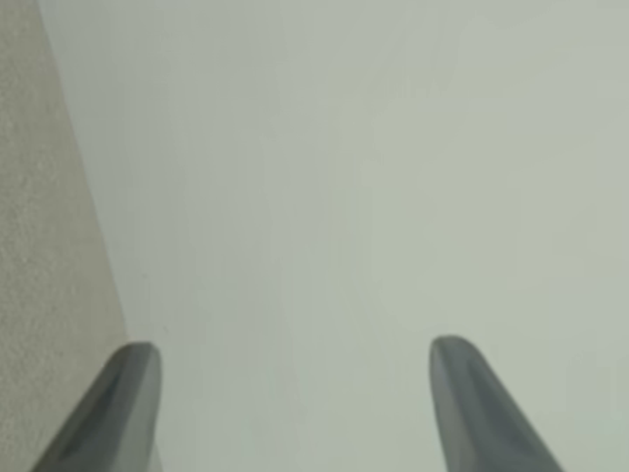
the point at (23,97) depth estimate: 337 mm.
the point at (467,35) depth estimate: 599 mm.
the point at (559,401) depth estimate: 807 mm.
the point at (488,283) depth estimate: 724 mm.
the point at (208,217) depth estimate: 677 mm.
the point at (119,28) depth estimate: 591 mm.
